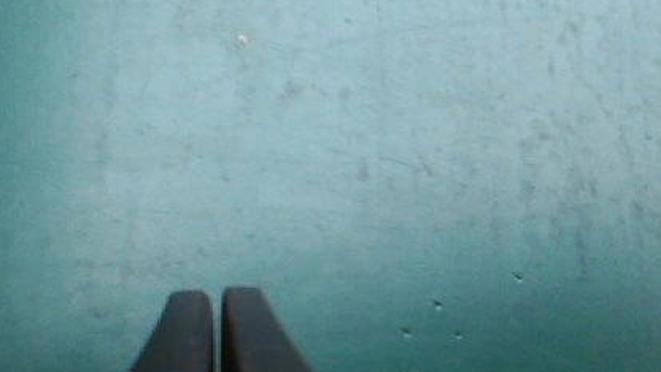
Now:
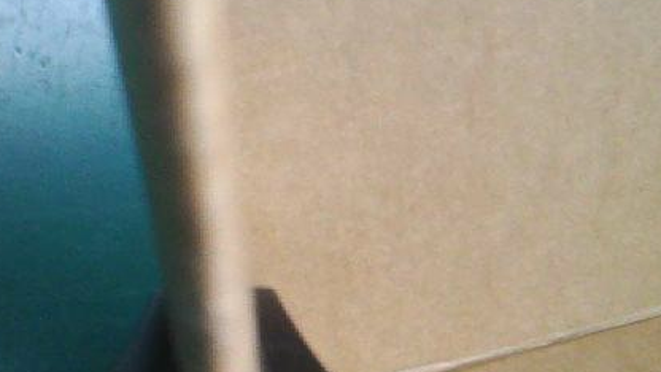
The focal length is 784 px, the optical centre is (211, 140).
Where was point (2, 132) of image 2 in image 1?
[646, 220]
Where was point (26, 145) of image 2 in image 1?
out of view
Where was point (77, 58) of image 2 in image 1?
out of view
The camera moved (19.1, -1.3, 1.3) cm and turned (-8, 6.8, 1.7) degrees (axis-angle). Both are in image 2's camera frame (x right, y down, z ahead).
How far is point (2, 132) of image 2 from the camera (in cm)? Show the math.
Same point in image 1: (646, 220)
Lens distortion: small
Corrected for the turn = (646, 220) rotated by (8, -6.8, -1.7) degrees = (531, 98)
Parallax in x = 531 - 2 = 529 px
Pixels from centre = 531 - 211 = 320 px
Depth = (focal length * move right - pixels from centre * move ahead) / parallax = (784 * 19.1 - 320 * 1.3) / 529 = (14974.4 - 416) / 529 = 14558.4 / 529 = 27.5 cm
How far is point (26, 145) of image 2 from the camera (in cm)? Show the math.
Same point in image 1: out of view, so can't triangulate
Depth by eye: about 28.1 cm
